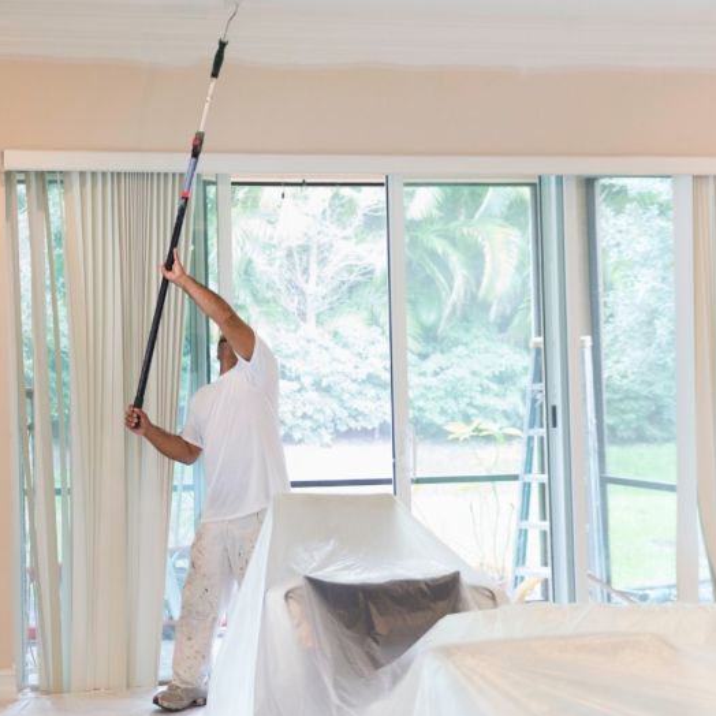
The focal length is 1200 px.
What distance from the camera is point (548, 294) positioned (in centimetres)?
502

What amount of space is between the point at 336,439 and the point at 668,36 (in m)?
2.13

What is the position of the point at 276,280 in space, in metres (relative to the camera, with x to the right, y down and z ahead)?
(-0.32, -0.31, 4.79)

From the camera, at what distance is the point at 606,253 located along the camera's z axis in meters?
5.11

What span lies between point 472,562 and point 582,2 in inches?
89.3

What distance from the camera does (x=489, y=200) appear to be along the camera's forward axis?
16.3ft

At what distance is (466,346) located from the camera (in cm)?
494

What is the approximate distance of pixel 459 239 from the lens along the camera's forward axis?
4937 millimetres

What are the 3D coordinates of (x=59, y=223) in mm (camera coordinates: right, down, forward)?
(-1112, -501, 4475)

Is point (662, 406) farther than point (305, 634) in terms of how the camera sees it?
Yes

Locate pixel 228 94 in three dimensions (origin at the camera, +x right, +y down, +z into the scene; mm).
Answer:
(-499, -1016, 4633)

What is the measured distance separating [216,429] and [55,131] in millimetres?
1277

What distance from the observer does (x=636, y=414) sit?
16.9ft

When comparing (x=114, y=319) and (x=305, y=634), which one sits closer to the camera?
(x=305, y=634)

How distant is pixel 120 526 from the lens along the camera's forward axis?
14.6 feet

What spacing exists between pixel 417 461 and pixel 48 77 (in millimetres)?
2070

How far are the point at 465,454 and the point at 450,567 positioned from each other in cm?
215

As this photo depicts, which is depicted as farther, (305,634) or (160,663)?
(160,663)

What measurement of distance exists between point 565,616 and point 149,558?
278 centimetres

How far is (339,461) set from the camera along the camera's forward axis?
4.85 meters

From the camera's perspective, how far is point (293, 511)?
10.2ft
